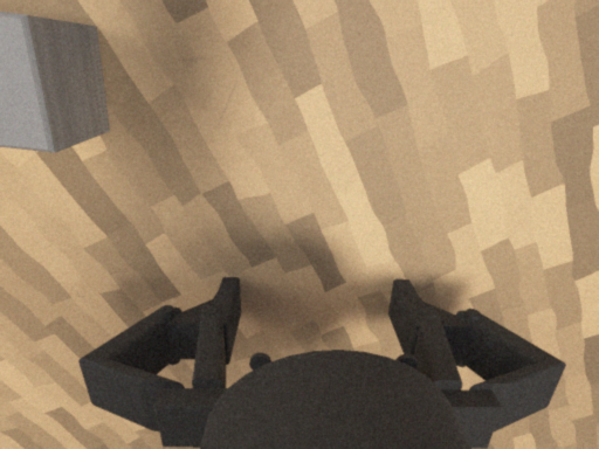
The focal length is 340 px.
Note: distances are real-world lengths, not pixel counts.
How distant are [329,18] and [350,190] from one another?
0.053 meters

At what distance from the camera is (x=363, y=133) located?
0.111m

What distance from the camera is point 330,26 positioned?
0.098m

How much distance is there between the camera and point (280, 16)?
0.317 feet

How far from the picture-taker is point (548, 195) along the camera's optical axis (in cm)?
12.2

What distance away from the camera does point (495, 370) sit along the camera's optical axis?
0.109 meters

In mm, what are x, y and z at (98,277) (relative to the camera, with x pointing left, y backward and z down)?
(80, -135, 21)

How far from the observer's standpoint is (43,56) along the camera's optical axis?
7.7 cm

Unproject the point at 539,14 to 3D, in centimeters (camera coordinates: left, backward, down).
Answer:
(-6.9, -9.7, -6.0)

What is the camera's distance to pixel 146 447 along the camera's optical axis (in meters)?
0.185

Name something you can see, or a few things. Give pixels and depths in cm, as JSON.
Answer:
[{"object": "block", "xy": [49, 83], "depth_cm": 8.0}]

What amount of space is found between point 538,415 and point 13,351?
258 mm

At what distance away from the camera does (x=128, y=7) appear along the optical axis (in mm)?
95
